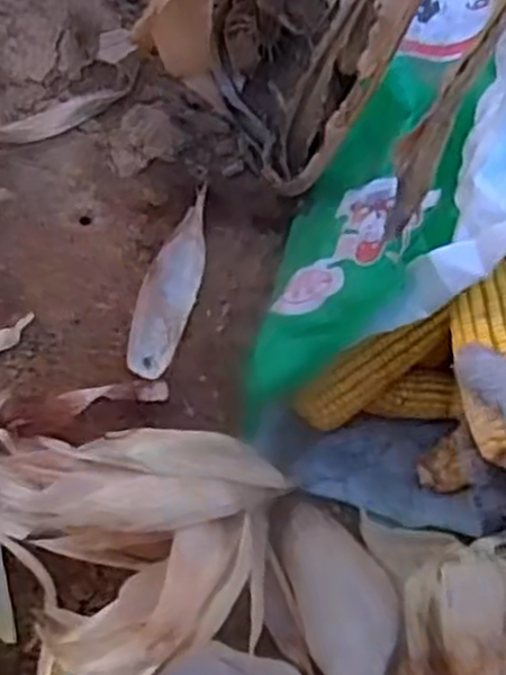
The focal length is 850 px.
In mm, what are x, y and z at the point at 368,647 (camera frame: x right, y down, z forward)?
(89, 243, 676)

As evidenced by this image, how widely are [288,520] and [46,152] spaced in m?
0.401

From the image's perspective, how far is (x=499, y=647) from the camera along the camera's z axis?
66.2 cm

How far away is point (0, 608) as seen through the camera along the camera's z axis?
67.4 centimetres

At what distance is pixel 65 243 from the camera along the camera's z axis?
0.775 m

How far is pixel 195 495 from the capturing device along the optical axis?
663 millimetres

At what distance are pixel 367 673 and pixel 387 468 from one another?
170 millimetres

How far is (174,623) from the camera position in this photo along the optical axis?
0.595 m

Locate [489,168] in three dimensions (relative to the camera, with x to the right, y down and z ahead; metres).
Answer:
(0.171, -0.123, 0.639)

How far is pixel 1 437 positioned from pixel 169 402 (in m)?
0.151

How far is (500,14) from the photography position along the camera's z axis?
0.453m

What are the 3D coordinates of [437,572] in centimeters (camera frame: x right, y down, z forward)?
(14.4, 18.4, 68.3)

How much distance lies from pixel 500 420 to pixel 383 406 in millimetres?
259

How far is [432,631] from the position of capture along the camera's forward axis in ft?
2.228

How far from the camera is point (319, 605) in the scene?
692 millimetres

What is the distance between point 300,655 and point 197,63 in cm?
50.8

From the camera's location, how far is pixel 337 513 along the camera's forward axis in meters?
0.745

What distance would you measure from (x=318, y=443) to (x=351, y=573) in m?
0.117
